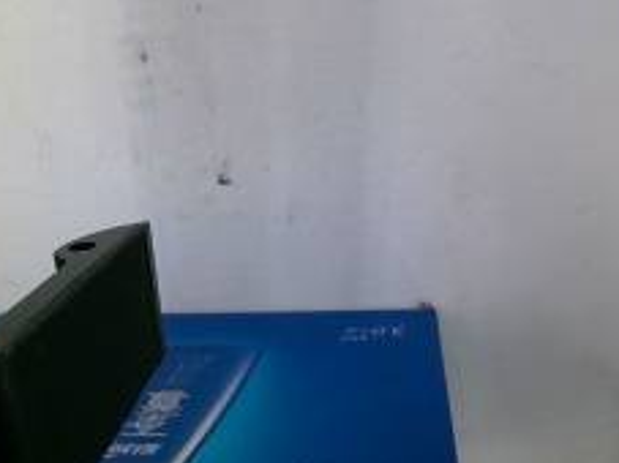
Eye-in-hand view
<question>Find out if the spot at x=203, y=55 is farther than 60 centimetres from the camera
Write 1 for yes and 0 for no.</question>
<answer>0</answer>
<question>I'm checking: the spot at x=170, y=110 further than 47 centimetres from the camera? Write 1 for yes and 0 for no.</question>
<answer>0</answer>
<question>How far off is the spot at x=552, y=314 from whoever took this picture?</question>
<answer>33.5 centimetres</answer>
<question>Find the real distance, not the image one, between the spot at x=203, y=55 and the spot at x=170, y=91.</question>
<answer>2.6 centimetres</answer>
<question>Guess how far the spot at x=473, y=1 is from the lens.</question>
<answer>29.0 centimetres</answer>
